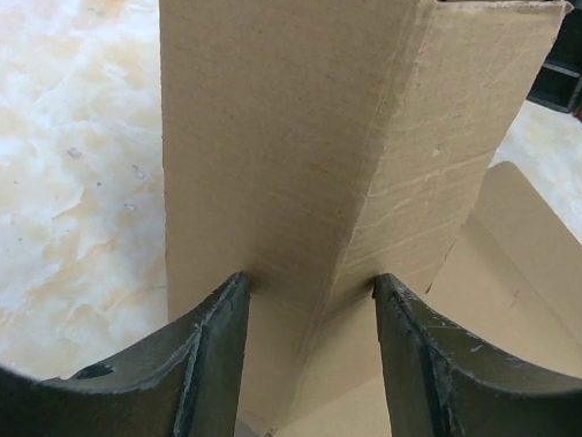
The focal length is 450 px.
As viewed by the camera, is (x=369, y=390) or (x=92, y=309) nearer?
(x=92, y=309)

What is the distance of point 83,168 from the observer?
0.909ft

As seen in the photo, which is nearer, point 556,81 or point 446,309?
point 556,81

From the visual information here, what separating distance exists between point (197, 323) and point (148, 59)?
281 millimetres

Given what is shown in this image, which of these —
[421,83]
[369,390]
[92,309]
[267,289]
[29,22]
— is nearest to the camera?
[421,83]

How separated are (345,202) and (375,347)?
10.3cm

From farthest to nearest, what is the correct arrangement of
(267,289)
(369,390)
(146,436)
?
(369,390) > (267,289) > (146,436)

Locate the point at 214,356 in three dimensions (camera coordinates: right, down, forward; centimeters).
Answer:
(-1.7, 3.0, 9.9)

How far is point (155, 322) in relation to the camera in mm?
253

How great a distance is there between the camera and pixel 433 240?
163 millimetres

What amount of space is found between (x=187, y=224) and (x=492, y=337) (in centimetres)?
26.5

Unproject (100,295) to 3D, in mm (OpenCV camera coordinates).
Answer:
(-103, 42, 248)

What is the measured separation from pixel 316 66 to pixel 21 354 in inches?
8.18

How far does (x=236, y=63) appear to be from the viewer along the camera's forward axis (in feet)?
0.388

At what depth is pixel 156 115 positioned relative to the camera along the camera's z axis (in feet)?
1.028

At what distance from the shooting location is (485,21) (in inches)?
3.96

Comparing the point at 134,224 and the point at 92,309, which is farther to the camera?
the point at 134,224

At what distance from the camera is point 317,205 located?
0.123 meters

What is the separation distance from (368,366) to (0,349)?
177mm

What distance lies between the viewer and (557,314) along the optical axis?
363 millimetres

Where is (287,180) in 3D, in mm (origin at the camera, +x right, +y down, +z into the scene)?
(-1, -10, 125)

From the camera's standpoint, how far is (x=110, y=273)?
0.255m

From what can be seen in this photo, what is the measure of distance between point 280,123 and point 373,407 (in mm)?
206
